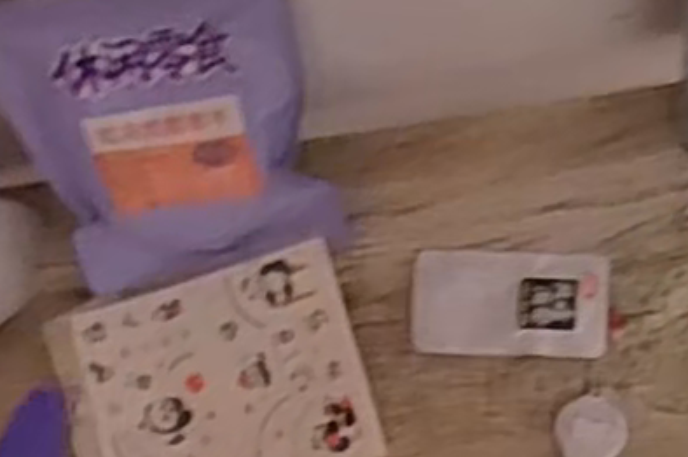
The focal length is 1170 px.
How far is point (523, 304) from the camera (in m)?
0.647
